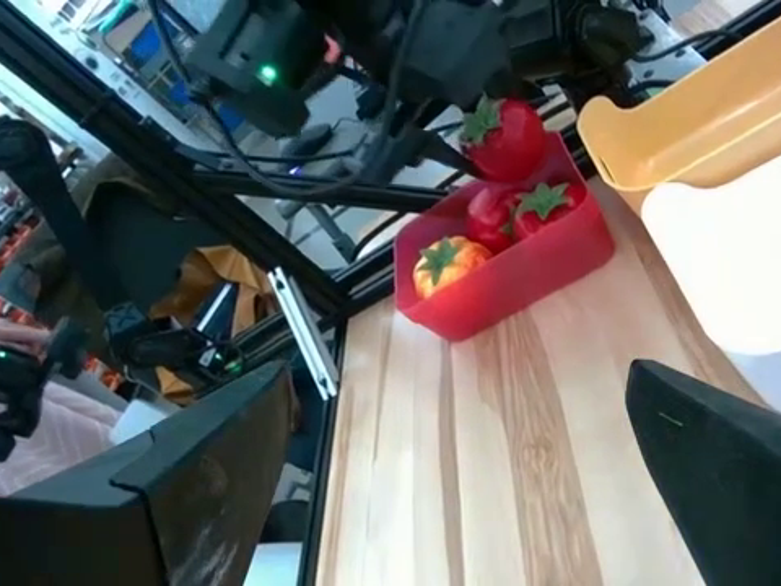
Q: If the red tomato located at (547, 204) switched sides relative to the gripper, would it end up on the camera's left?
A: yes
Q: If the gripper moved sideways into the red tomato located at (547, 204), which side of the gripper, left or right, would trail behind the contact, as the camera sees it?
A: left
